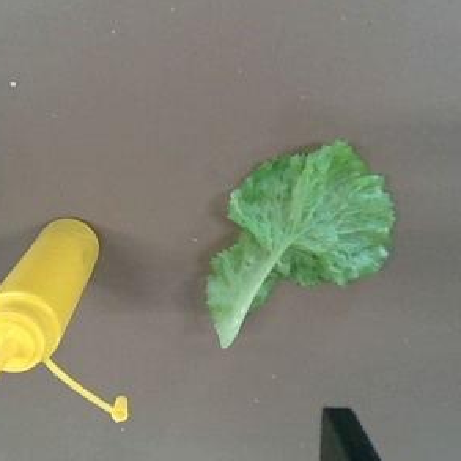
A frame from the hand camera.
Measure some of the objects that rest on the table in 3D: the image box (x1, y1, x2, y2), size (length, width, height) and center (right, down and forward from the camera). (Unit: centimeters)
- green lettuce leaf: [206, 142, 395, 349], [15.2, 10.6, 3.5], [4.5, 0.3, 45.5] cm

